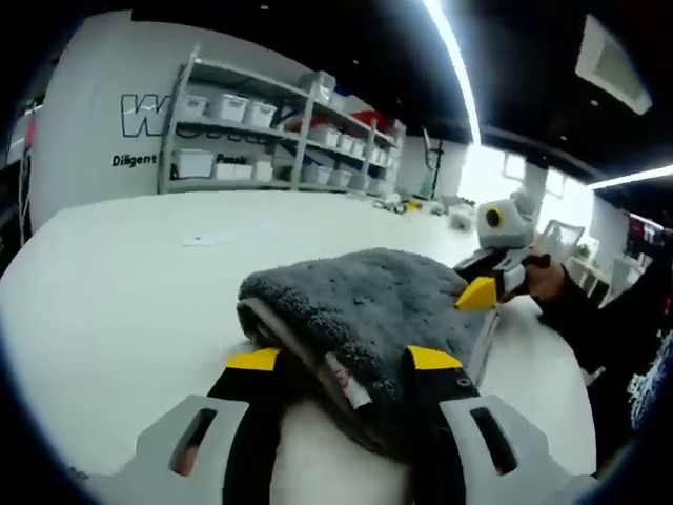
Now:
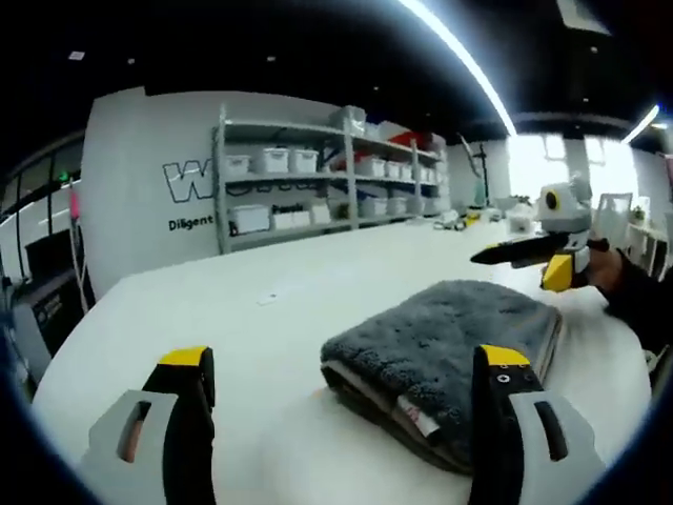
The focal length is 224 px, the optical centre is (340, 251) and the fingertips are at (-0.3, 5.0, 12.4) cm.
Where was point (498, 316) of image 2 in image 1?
[438, 295]
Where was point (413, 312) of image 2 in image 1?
[350, 268]
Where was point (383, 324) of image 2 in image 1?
[315, 270]
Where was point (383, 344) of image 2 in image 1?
[314, 288]
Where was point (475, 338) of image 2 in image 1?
[412, 310]
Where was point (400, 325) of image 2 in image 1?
[334, 276]
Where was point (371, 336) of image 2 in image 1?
[301, 278]
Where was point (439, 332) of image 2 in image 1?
[375, 295]
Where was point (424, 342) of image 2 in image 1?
[359, 299]
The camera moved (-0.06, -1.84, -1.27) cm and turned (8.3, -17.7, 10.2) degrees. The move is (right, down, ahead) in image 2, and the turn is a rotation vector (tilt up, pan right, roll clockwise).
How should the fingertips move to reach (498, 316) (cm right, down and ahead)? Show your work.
Same point in image 1: (438, 295)
Lens distortion: too large to triangulate
Estimated depth ≈ 15.1 cm
Right of the camera ≈ 13.7 cm
Down from the camera ≈ 5.5 cm
From the fingertips = (right, down, depth) - fingertips = (13.7, 5.5, 15.1) - (-0.3, 5.0, 12.4) = (14.0, 0.5, 2.7) cm
Between the fingers? no
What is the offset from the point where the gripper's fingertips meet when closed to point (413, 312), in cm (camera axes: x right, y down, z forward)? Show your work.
Same point in image 1: (350, 268)
Lens distortion: too large to triangulate
Estimated depth ≈ 16.4 cm
Right of the camera ≈ 5.8 cm
Down from the camera ≈ 4.8 cm
From the fingertips = (right, down, depth) - fingertips = (5.8, 4.8, 16.4) - (-0.3, 5.0, 12.4) = (6.1, -0.2, 4.0) cm
Between the fingers? no
